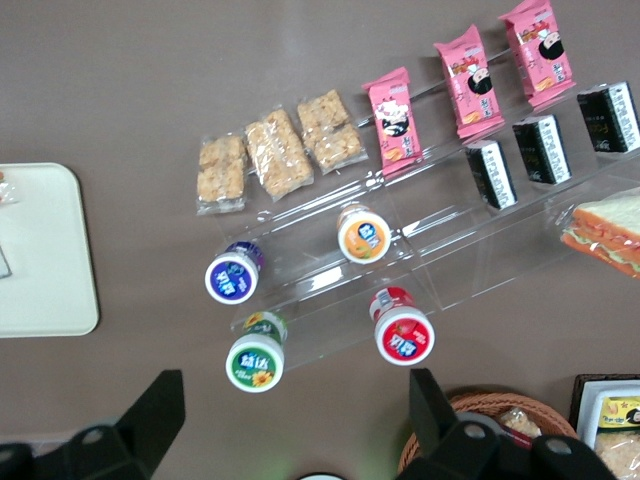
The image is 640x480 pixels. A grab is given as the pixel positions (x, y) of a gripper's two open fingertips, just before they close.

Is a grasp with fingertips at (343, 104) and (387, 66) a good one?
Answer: No

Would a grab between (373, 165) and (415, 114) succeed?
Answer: Yes

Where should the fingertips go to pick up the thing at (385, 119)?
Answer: [[365, 132], [415, 118]]

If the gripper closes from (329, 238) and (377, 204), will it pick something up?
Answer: Yes

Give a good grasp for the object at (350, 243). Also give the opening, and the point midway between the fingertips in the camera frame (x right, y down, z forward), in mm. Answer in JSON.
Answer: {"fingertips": [[332, 248], [392, 217]], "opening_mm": 76, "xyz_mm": [42, -8, 436]}

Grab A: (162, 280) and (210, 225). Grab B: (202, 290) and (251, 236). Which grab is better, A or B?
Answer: B

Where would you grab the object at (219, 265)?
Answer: [[210, 251], [264, 291]]

